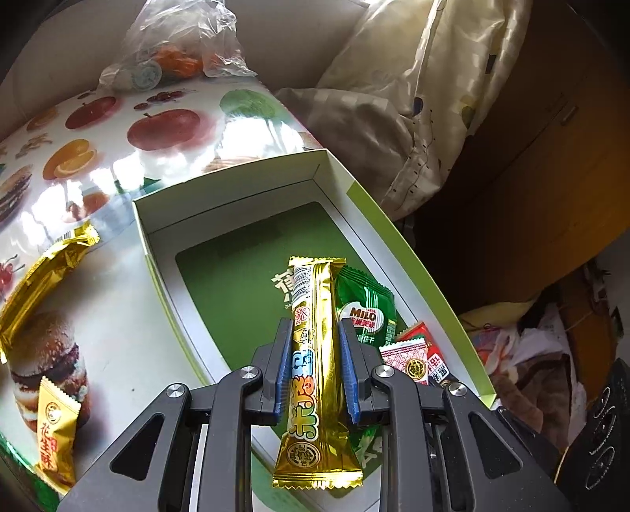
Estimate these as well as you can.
- point (202, 128) range from camera: 20.0 cm.
- more distant of point (152, 291) / point (472, 325): Point (472, 325).
- point (216, 301)/point (302, 121) farther from lens: Point (302, 121).
- direct distance point (472, 325)–point (202, 128): 88.8 cm.
- point (382, 365) depth from viewpoint: 8.2 cm.
- depth to point (475, 123): 37.0 cm.
